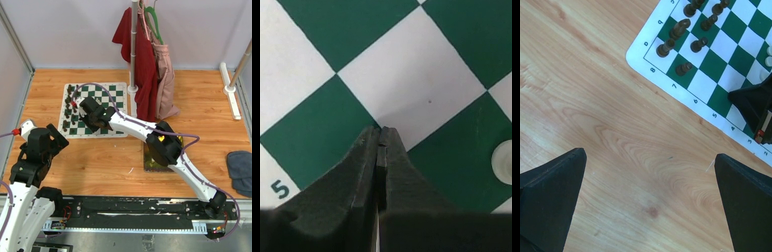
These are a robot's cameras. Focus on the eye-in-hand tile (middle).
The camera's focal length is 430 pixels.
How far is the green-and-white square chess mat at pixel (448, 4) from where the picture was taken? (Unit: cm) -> 14.0 cm
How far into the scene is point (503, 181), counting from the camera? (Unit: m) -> 0.151 m
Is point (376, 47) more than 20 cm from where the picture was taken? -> no
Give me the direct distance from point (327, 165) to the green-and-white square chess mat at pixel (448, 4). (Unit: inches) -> 2.8 in
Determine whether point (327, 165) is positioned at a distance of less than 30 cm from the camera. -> yes
